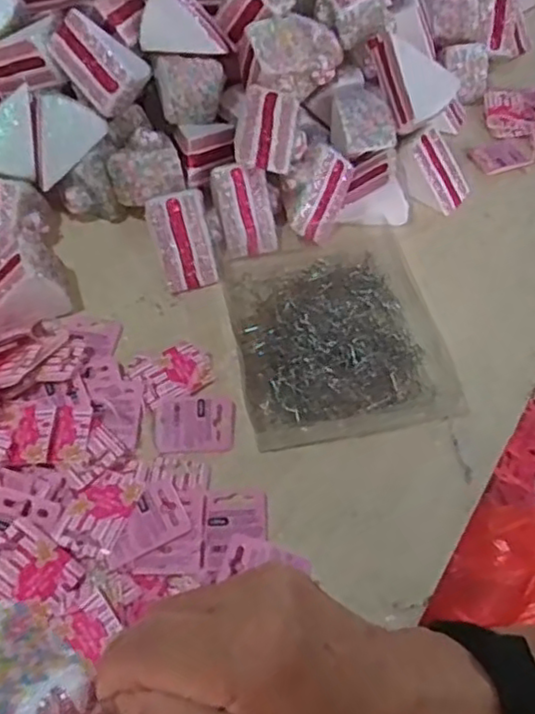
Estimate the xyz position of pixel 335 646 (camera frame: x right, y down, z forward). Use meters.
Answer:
(0.024, 0.099, 0.234)

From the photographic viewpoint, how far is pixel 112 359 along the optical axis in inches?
23.43

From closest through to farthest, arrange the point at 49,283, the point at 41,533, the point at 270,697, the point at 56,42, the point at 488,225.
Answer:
1. the point at 270,697
2. the point at 41,533
3. the point at 49,283
4. the point at 56,42
5. the point at 488,225

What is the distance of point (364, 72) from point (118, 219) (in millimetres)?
324

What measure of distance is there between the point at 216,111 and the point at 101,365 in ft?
1.01

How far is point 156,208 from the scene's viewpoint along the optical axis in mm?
640

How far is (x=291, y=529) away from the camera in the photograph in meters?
0.52

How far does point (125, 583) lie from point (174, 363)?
0.609 ft

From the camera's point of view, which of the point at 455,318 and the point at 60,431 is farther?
the point at 455,318

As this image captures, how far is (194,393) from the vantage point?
1.884 feet

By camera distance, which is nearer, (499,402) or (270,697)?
(270,697)

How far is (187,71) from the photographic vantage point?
653 mm

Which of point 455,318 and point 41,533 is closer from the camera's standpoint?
point 41,533

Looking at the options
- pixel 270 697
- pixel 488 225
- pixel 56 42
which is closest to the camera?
pixel 270 697

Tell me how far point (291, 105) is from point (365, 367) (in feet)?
0.90

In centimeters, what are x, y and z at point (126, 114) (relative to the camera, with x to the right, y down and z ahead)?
(-15.0, -25.9, 70.7)

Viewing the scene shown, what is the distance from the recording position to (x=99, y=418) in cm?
54.9

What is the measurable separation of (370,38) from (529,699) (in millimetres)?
670

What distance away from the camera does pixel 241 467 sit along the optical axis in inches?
21.55

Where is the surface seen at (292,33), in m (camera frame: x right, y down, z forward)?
(0.025, -0.321, 0.644)

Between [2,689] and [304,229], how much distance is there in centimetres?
51.4

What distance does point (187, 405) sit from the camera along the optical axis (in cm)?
56.5

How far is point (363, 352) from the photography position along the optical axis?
60.7 cm
